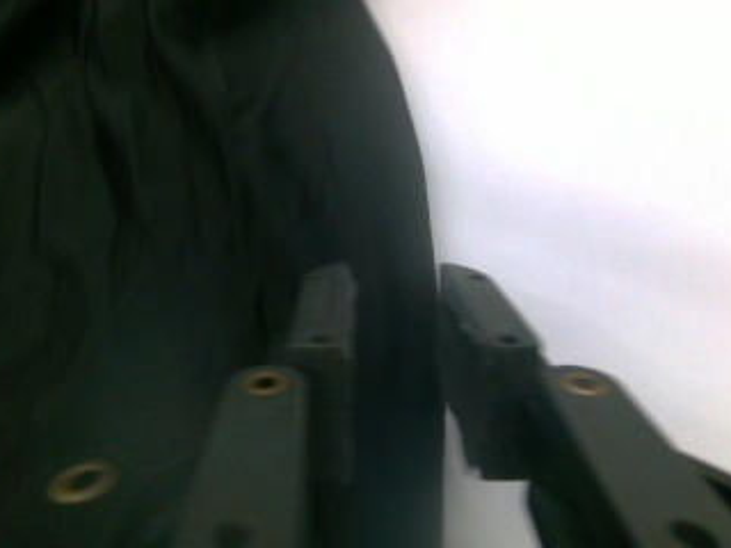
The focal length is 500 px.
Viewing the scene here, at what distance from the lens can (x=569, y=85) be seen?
0.603 feet

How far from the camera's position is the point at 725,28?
0.20 meters

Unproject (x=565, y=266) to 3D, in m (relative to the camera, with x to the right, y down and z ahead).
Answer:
(0.060, -0.002, 0.152)

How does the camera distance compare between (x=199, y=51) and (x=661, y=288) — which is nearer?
(x=661, y=288)

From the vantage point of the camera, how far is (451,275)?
0.325 ft

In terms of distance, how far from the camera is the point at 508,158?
0.556 feet

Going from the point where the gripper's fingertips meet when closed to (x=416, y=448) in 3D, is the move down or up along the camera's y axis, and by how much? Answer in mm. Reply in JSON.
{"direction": "down", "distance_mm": 33}

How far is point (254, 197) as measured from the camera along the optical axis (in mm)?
165

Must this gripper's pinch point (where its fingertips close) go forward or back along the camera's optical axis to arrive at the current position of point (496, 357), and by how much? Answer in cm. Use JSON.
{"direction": "back", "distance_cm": 3.9}

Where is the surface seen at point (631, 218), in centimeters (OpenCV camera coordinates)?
(8.3, -1.8, 15.7)

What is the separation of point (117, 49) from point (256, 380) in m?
0.18

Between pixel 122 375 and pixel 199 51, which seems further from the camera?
pixel 199 51

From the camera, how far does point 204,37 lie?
7.71 inches

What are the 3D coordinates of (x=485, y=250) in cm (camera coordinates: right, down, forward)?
(3.7, -0.7, 15.5)

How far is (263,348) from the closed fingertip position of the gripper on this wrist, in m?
0.05

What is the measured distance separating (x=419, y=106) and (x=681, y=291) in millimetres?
104

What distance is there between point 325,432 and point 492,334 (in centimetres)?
2.9

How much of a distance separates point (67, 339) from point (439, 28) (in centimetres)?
17.6

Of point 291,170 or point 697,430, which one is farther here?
point 291,170

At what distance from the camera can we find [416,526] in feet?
0.34

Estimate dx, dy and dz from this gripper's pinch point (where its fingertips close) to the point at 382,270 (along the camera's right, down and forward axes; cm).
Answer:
(0.0, -0.7, 3.2)

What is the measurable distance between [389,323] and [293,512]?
0.09 metres

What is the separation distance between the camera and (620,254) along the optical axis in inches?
6.01

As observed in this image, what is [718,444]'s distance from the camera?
5.08 inches

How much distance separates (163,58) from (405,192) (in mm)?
113
